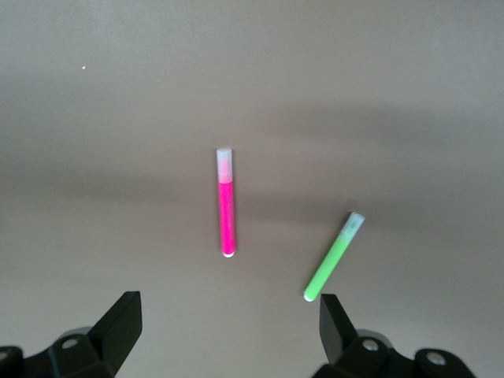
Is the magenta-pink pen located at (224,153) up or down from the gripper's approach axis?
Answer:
up
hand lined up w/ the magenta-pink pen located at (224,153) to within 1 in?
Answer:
no
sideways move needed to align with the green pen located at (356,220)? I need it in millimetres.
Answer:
right 130 mm
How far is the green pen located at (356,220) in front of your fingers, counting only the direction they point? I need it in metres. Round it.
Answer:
0.19 m
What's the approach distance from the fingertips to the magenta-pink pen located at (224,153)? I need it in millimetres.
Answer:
170 mm
